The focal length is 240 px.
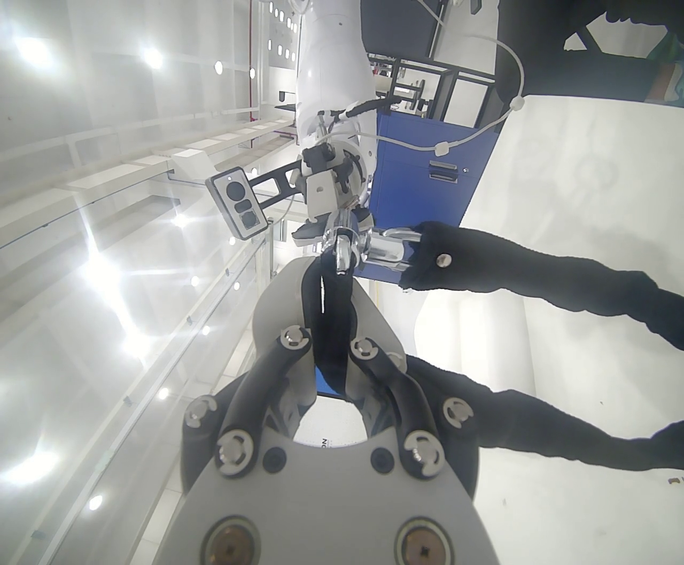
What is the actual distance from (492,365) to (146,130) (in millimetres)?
4111

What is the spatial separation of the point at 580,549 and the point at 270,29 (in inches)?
280.35

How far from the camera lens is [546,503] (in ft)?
0.827

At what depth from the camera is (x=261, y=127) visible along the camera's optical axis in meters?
4.793

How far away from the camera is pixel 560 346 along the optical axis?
10.77 inches

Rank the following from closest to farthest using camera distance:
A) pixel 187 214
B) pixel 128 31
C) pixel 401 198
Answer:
pixel 401 198, pixel 128 31, pixel 187 214

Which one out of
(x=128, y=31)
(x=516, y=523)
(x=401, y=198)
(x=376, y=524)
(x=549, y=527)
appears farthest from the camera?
(x=128, y=31)

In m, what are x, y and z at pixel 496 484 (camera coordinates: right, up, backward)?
(0.225, -0.274, -0.321)

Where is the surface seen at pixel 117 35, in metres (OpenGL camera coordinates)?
(-2.138, 2.470, -2.406)

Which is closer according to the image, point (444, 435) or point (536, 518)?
point (444, 435)

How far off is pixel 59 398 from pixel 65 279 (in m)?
1.223

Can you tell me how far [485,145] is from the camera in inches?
37.57

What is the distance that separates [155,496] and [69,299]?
3.272 metres

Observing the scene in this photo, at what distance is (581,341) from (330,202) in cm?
29.9

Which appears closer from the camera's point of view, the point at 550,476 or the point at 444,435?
the point at 444,435

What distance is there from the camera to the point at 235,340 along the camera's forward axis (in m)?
4.875

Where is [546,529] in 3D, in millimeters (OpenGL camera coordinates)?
(225, -258, -247)

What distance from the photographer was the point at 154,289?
126.47 inches

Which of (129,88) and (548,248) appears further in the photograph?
(129,88)

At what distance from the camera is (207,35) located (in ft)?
11.357

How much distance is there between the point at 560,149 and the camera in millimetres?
318

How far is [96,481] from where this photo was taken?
2801 millimetres

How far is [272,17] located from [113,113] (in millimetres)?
4175
